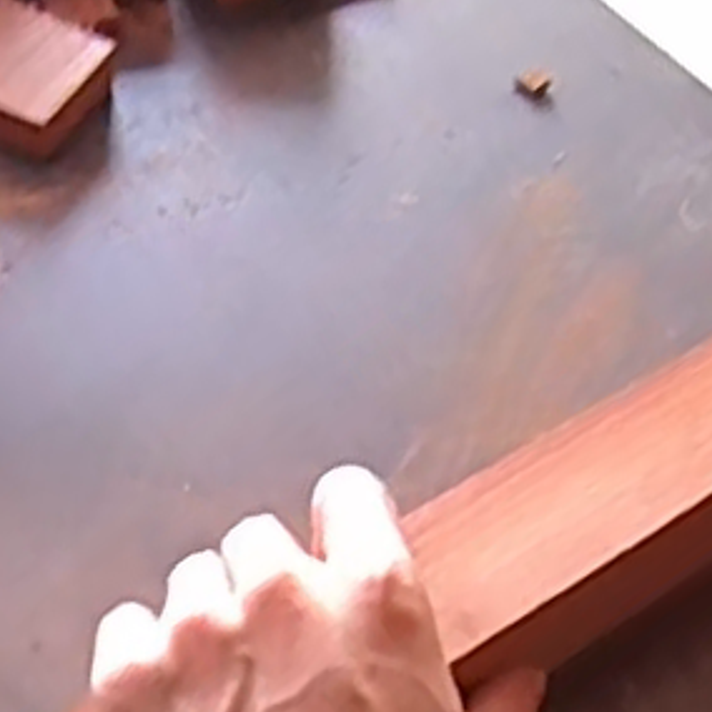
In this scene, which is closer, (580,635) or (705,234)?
(580,635)

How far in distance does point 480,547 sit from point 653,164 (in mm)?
243

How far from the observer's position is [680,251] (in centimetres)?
56.1

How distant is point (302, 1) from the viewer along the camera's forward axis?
657mm

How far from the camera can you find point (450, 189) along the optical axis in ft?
1.879

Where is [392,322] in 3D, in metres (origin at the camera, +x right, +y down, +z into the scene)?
(0.013, -0.012, 0.525)

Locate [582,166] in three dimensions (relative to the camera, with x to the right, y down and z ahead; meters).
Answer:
(0.089, -0.074, 0.590)

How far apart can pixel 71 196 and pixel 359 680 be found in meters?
0.281

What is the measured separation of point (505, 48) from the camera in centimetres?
64.3

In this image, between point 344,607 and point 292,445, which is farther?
point 292,445

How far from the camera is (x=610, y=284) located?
1.797 feet

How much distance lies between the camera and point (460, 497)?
417mm

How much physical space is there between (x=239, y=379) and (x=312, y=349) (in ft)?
0.094

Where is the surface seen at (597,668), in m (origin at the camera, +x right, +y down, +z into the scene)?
(0.072, 0.093, 0.444)

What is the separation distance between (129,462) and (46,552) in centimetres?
4.3

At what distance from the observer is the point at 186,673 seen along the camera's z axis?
0.342 meters

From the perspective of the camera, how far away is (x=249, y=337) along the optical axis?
0.519 metres

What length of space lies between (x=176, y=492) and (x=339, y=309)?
96mm

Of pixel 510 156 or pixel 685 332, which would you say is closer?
pixel 685 332

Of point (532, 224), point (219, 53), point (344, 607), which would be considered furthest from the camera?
point (219, 53)

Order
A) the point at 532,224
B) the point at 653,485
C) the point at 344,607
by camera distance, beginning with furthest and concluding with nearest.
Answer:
the point at 532,224 > the point at 653,485 > the point at 344,607

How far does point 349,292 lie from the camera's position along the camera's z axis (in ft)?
1.748

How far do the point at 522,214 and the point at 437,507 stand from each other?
0.186 metres
